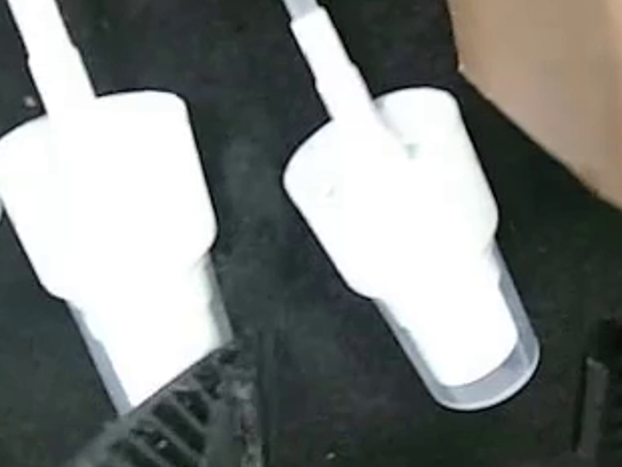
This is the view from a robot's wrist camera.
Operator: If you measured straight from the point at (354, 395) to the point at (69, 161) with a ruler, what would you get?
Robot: Somewhere around 2.4in.
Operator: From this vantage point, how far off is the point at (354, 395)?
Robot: Around 5.7in.
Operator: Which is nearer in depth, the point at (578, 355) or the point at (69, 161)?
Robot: The point at (69, 161) sits closer.
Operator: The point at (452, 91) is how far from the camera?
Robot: I'd say 4.9in.
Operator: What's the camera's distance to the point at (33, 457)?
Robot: Close to 5.5in.
